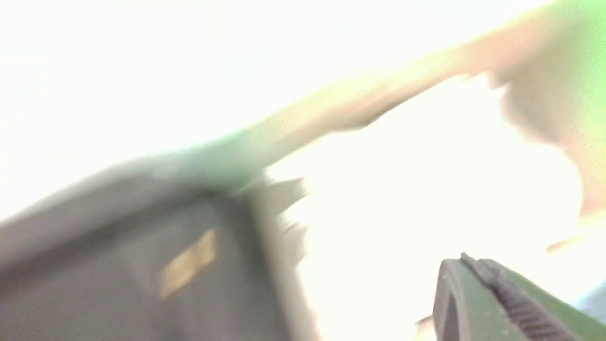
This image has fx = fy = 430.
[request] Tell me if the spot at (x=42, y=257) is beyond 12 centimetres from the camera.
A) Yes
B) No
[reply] A)
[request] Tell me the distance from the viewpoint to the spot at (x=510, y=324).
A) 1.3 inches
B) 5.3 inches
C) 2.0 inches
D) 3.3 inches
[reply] D)
